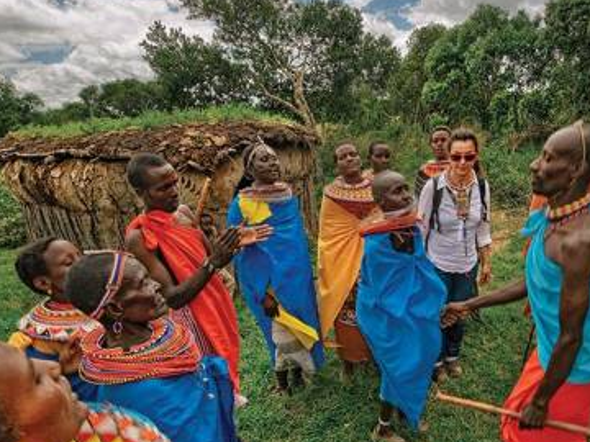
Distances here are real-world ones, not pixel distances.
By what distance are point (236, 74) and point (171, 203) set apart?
20345 millimetres

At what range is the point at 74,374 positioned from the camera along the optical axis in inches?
88.9

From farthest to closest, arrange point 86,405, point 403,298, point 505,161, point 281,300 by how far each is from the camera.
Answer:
1. point 505,161
2. point 281,300
3. point 403,298
4. point 86,405

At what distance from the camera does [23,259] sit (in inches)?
98.0

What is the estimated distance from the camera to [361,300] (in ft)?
11.2

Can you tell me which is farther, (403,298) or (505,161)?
(505,161)

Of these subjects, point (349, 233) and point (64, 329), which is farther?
point (349, 233)

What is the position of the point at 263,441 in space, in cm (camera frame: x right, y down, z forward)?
(-23, 164, 360)

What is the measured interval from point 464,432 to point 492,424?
0.25m

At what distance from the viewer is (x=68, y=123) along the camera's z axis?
795 cm

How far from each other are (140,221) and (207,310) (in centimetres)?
69

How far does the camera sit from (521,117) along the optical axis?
1772 cm

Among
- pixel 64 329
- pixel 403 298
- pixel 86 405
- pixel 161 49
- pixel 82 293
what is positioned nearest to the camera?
pixel 86 405

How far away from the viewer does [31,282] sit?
100.0 inches

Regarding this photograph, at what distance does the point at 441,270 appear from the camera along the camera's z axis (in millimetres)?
4040

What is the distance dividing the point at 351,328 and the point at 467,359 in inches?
48.3

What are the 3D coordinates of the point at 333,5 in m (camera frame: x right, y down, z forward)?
(1.80, -9.16, 22.59)

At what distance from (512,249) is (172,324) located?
6.41 meters

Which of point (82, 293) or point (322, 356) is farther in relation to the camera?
point (322, 356)

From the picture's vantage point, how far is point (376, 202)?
11.4 feet

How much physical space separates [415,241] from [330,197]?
964 mm

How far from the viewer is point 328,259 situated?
4.03 meters

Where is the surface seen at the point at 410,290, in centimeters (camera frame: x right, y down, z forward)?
(78, 47, 325)
